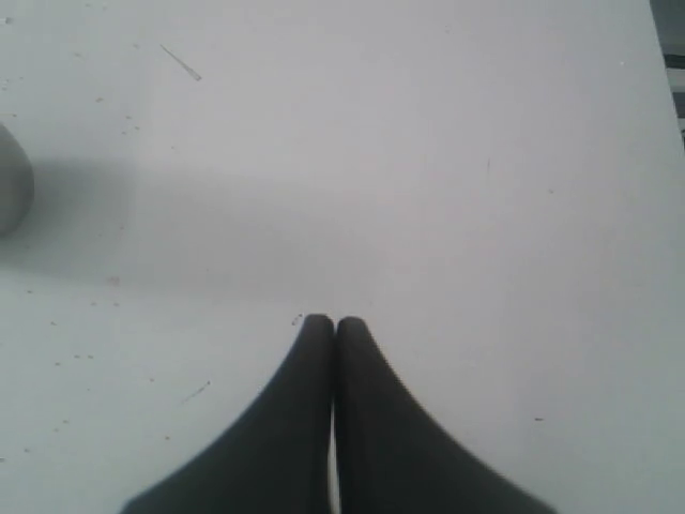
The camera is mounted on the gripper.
**Question:** Quick one: depth of pixel (530, 421)? Roughly is fine. Spell it out.
**Answer:** Thirty centimetres

**Question:** Now determine: pixel (428, 440) or pixel (354, 298), which is farther from the camera?
**Answer:** Pixel (354, 298)

**Question:** Tell me the distance between the camera and pixel (553, 494). Roughly is fine. Spell it out.
**Answer:** Twenty-nine centimetres

**Question:** Depth order question: does pixel (400, 77) come after pixel (103, 212) going away from the camera?
**Answer:** Yep

**Question:** Between pixel (103, 212) and pixel (428, 440), what's the distance? Roughly is fine. Spell it out.
**Answer:** Thirty-one centimetres

**Question:** How far does the camera sit from pixel (262, 483)? Roughly is fine. Spell it out.
**Answer:** Six centimetres

